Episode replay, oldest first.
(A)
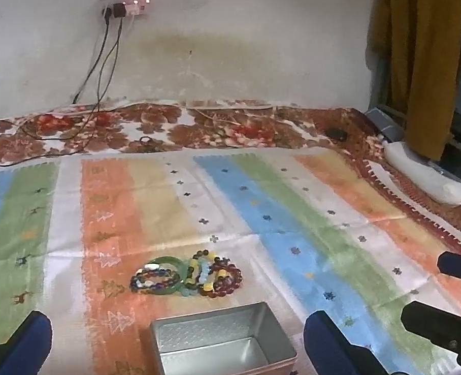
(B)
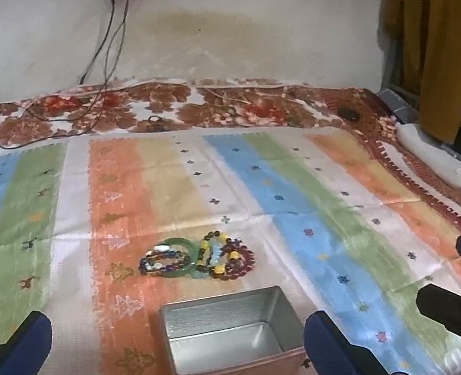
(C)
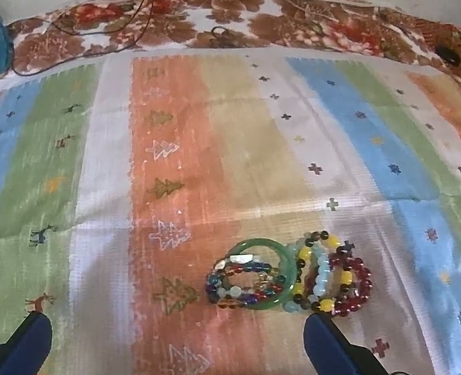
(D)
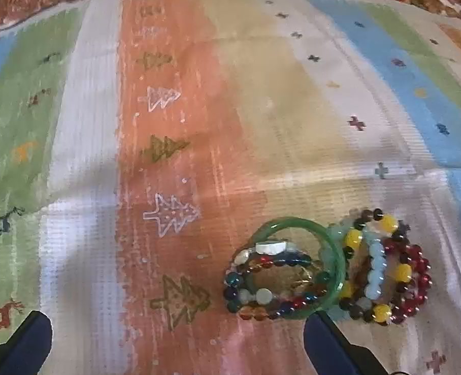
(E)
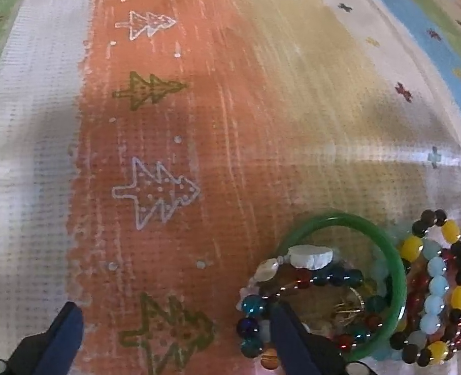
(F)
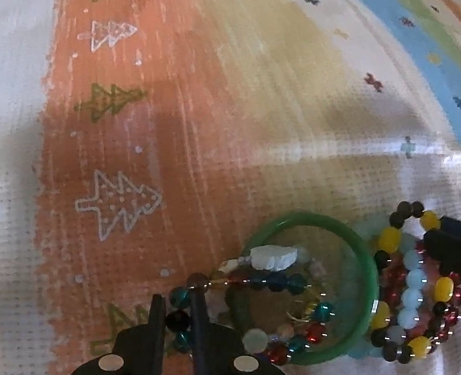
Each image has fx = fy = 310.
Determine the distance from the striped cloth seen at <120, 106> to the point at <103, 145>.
About 2.8 centimetres apart.

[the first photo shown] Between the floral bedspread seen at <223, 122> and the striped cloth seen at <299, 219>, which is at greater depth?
The floral bedspread.

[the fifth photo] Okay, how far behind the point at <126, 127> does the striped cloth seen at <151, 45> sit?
Estimated 3.1 centimetres.

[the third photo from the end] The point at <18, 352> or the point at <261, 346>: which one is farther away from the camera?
Probably the point at <261, 346>.

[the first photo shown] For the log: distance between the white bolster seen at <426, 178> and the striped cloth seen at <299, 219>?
roughly 65.5 centimetres

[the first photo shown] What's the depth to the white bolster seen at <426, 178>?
Approximately 98.0 centimetres.

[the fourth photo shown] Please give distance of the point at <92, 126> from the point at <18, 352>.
Around 24.6 centimetres, point to point.

